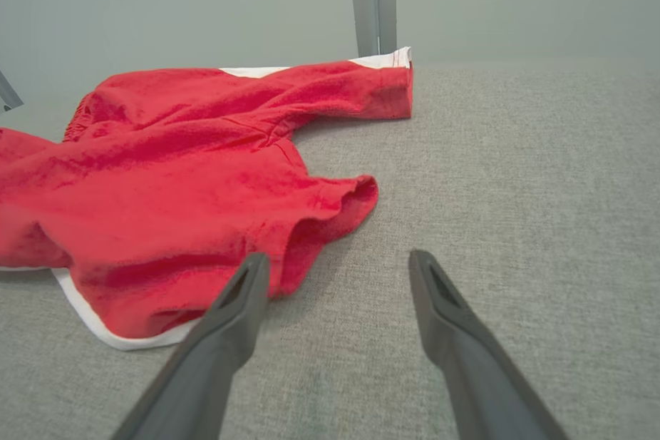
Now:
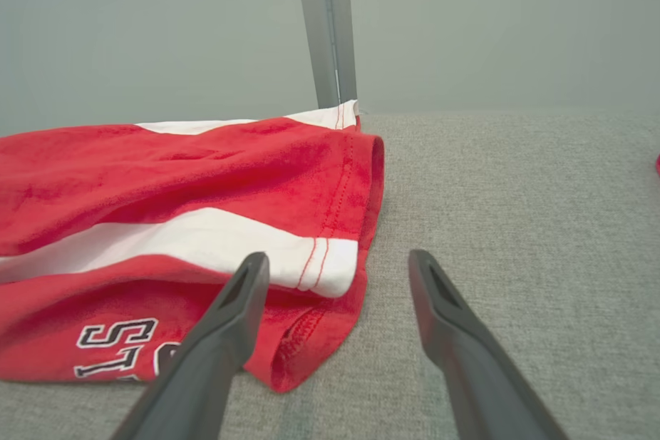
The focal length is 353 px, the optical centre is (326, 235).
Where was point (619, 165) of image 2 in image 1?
[640, 95]
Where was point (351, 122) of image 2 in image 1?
[405, 66]
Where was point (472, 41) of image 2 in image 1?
[511, 3]
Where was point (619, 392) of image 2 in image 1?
[625, 230]
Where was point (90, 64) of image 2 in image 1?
[147, 29]
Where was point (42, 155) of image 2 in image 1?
[149, 90]
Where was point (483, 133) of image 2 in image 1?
[523, 73]
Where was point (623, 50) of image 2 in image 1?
[659, 11]
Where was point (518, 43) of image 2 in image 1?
[557, 4]
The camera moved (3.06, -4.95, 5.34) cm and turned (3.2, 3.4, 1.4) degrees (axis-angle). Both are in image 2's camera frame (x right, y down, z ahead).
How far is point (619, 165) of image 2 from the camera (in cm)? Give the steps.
Match in image 1: (640, 95)
Lens distortion: too large to triangulate
Estimated depth ≈ 20.9 cm
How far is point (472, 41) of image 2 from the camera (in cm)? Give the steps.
Match in image 1: (511, 3)
Lens distortion: small
With the camera's turn undone = (511, 3) rotated by (-3.2, -3.4, -1.4) degrees = (474, 32)
Parallax in y = 32 − 41 = -9 px, too small to triangulate
Estimated depth ≈ 53.2 cm
